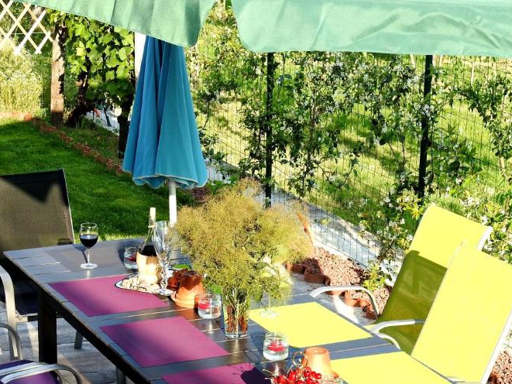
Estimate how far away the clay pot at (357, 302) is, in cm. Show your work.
Edges: (340, 295), (373, 308)
True size ≈ 22.3 cm
Size in the image = √((373 − 340)² + (308 − 295)²) = 35 px
Focal length ≈ 1010 px
Depth = focal length × true size ÷ size in the image = 1010 × 22.3 ÷ 35 = 643.5 cm
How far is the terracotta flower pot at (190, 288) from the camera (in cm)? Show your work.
Edges: (197, 273), (182, 308)
True size ≈ 15.3 cm
Size in the image = √((197 − 182)² + (308 − 273)²) = 38 px
Depth = focal length × true size ÷ size in the image = 1010 × 15.3 ÷ 38 = 406.7 cm
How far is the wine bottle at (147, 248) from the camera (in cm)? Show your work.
Edges: (150, 207), (157, 284)
True size ≈ 32.9 cm
Size in the image = √((157 − 150)² + (284 − 207)²) = 77 px
Depth = focal length × true size ÷ size in the image = 1010 × 32.9 ÷ 77 = 431.5 cm
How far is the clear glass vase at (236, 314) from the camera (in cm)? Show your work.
Edges: (237, 289), (233, 339)
True size ≈ 18.6 cm
Size in the image = √((237 − 233)² + (339 − 289)²) = 50 px
Depth = focal length × true size ÷ size in the image = 1010 × 18.6 ÷ 50 = 375.7 cm
